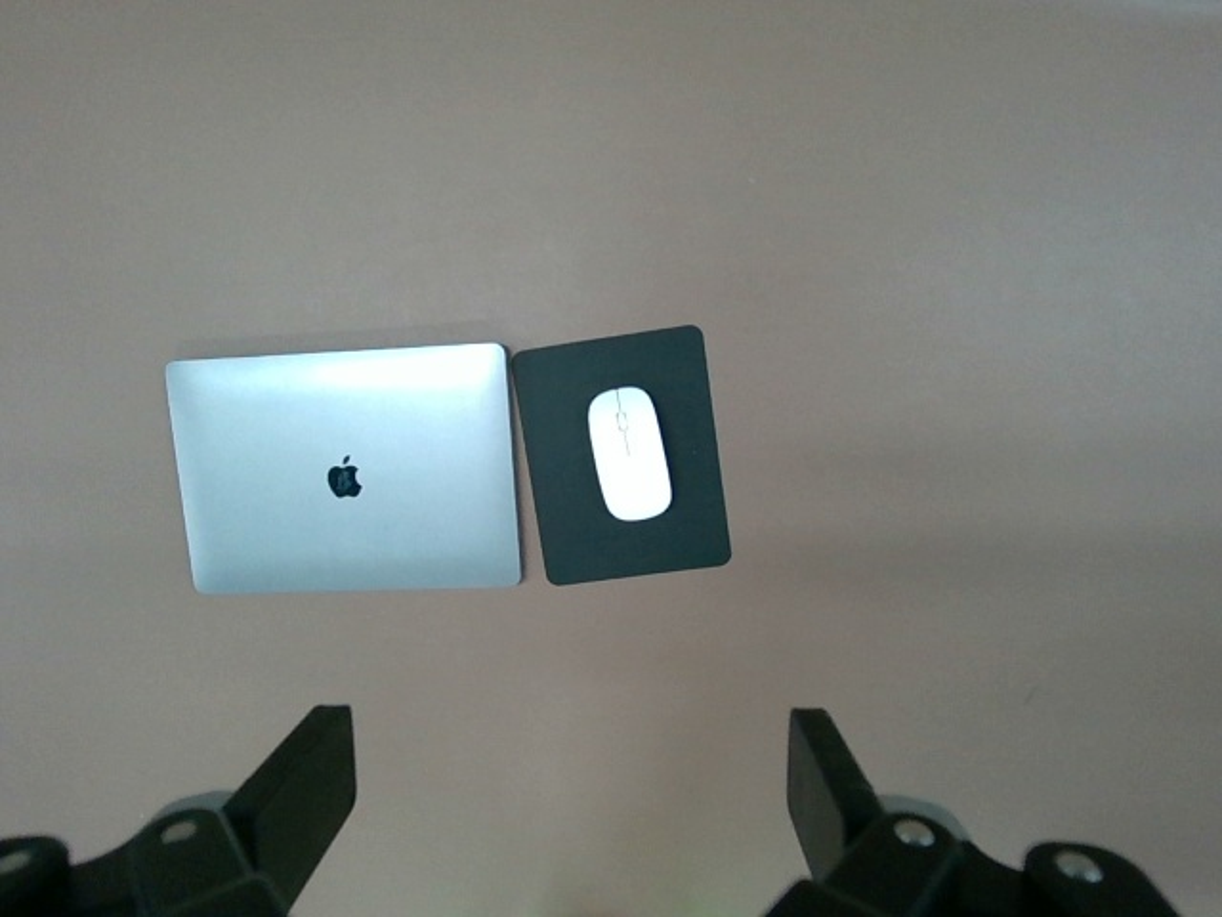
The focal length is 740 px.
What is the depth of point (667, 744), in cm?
67.4
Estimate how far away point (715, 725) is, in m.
0.669
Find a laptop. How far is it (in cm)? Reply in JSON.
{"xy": [337, 472], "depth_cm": 64.8}
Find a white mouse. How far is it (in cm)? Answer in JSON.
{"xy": [625, 434], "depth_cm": 61.9}
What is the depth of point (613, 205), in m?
0.613
